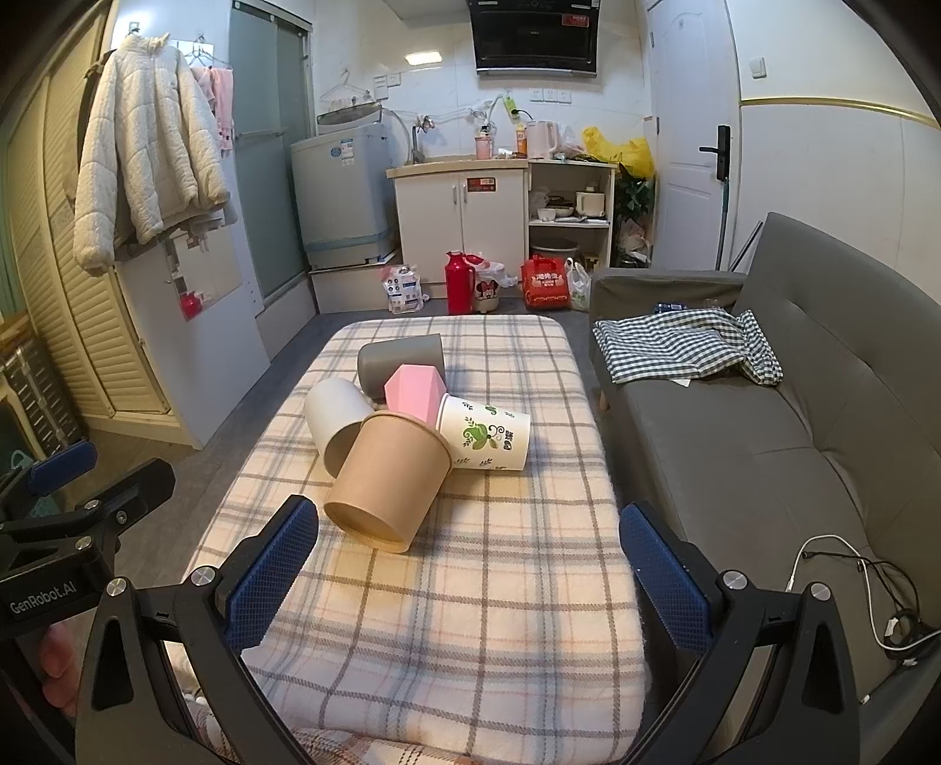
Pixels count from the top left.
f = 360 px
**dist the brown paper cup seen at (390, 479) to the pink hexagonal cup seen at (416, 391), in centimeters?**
Around 12.5 cm.

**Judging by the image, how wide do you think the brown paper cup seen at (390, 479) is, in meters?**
0.074 m, roughly.

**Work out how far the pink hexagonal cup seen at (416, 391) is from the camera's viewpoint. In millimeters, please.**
It's roughly 360 mm from the lens.

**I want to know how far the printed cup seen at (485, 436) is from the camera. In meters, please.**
The printed cup seen at (485, 436) sits about 0.312 m away.

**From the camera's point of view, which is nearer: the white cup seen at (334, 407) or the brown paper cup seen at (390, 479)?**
The brown paper cup is nearer.

